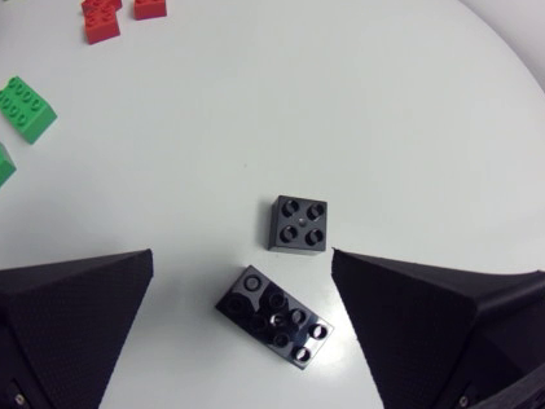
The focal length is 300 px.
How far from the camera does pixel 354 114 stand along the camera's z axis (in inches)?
9.17

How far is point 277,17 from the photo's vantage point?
25.7 centimetres

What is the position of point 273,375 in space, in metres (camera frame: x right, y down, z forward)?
(0.003, 0.106, 0.160)

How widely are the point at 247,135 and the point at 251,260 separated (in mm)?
88

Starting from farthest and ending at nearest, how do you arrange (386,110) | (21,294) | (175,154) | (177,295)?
(386,110) > (175,154) > (177,295) > (21,294)

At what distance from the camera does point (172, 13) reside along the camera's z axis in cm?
23.4

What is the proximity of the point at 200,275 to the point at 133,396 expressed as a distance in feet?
0.301

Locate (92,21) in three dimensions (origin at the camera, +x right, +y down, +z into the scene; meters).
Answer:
(-0.160, -0.164, 0.191)

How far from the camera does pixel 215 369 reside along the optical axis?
0.155 m

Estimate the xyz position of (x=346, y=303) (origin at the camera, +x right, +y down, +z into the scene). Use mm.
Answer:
(28, 38, 105)

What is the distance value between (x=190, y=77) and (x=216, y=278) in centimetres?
15.5

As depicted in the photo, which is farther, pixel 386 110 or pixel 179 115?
pixel 386 110

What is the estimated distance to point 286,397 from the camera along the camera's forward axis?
15.7 cm

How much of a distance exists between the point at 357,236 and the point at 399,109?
0.437 feet

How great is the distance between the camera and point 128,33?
0.711 ft

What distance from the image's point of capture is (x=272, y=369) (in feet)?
0.529

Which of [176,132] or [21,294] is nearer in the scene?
[21,294]

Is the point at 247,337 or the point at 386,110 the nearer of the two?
the point at 247,337

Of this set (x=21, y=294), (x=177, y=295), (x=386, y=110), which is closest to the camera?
(x=21, y=294)

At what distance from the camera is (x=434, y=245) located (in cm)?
21.1

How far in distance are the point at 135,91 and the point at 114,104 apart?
19 millimetres

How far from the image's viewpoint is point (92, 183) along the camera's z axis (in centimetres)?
17.2

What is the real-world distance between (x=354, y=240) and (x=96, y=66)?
25.0 cm
